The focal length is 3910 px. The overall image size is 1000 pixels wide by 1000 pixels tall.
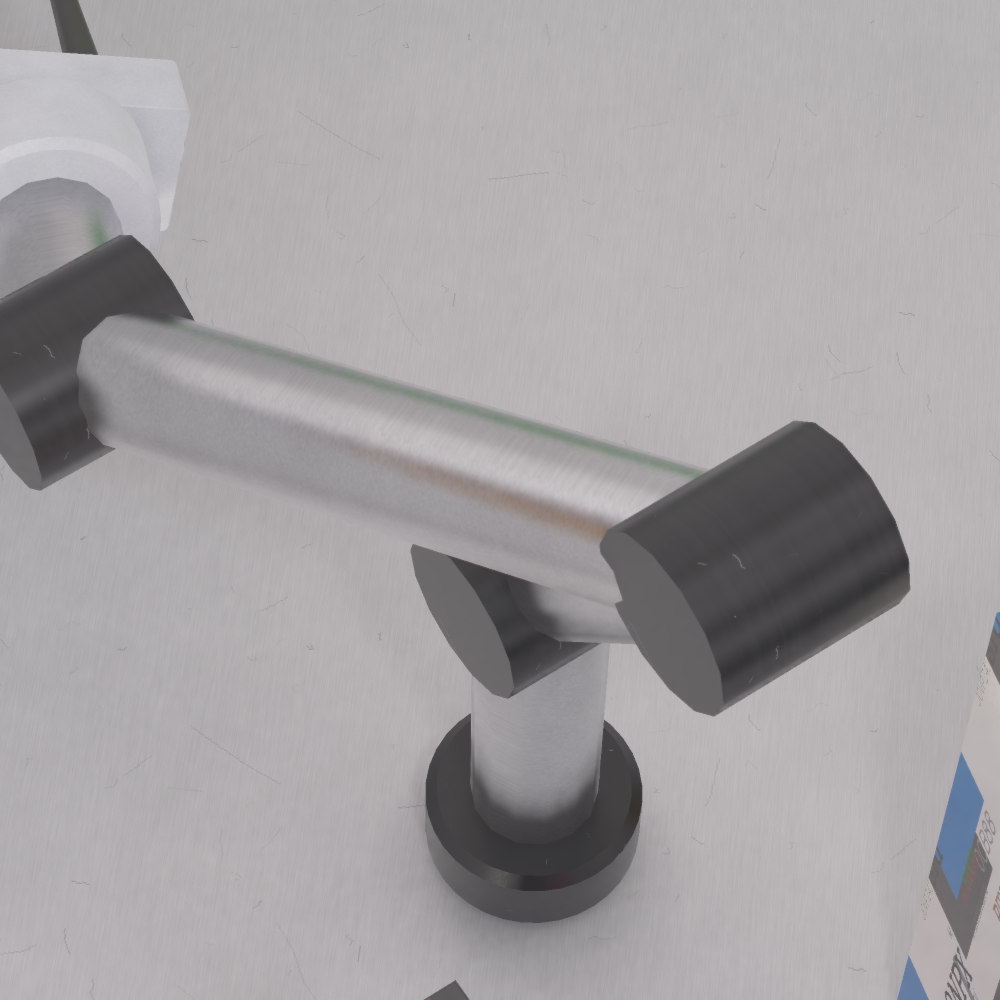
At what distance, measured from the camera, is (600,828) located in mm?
1371

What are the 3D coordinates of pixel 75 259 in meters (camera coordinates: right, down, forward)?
(-0.134, -0.076, 1.236)

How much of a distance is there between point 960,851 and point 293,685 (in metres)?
0.309

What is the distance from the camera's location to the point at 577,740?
4.286 feet

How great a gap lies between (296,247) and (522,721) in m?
0.314

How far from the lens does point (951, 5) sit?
1.599 meters

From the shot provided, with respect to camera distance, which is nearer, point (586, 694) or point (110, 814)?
point (586, 694)

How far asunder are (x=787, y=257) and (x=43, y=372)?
16.67 inches

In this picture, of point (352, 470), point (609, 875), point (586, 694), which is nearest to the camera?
point (352, 470)

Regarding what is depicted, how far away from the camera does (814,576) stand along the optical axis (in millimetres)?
1053

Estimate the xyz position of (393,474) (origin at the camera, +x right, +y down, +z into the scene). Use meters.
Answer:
(-0.031, -0.007, 1.128)

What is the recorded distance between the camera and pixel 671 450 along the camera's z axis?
4.890 ft

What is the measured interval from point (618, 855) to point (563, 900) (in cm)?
2.5

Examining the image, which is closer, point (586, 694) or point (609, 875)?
point (586, 694)

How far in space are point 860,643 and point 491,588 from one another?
0.279 metres

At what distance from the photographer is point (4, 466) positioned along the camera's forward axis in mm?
1483

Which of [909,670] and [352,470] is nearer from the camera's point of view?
[352,470]

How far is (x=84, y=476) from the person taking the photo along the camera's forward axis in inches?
58.31

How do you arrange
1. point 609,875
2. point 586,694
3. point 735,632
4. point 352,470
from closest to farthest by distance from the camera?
1. point 735,632
2. point 352,470
3. point 586,694
4. point 609,875

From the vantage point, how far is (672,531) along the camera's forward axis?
1052mm

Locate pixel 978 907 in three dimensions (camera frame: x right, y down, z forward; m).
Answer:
(0.150, 0.128, 1.224)

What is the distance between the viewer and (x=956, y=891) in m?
1.244

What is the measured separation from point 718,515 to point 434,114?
54.6 centimetres
